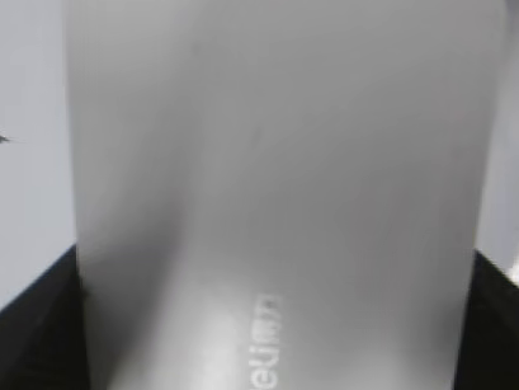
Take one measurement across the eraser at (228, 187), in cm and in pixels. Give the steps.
Actual size: about 6.3 cm
Edge pixels: (74, 187), (481, 187)
Size in pixels = 481 - 74 = 407 px
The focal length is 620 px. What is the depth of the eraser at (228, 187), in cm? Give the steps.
Distance from the camera = focal length * actual size / size in pixels = 620 * 6.3 / 407 = 9.6 cm
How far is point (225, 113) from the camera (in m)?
0.093
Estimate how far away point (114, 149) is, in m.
0.095
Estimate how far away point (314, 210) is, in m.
0.096
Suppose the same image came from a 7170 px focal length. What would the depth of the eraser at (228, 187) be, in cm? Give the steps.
Distance from the camera = focal length * actual size / size in pixels = 7170 * 6.3 / 407 = 111.0 cm
